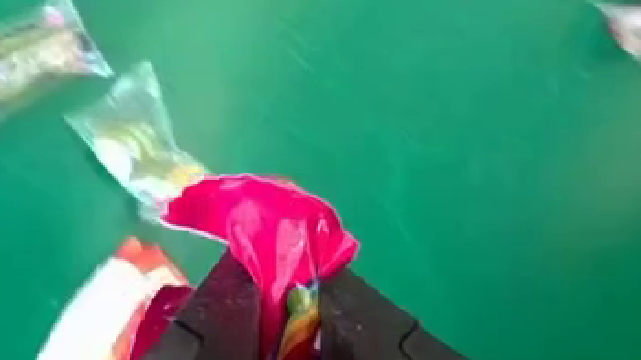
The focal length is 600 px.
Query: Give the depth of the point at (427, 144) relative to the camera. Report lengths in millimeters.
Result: I'd estimate 298 mm.
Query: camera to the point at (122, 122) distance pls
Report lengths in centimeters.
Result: 22 cm from the camera.
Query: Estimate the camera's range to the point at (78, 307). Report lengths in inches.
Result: I'd estimate 8 in.
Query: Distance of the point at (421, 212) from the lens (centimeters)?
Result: Approximately 29 cm.
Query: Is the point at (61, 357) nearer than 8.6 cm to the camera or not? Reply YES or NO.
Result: NO.
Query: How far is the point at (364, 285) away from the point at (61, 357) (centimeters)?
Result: Around 16 cm, point to point.
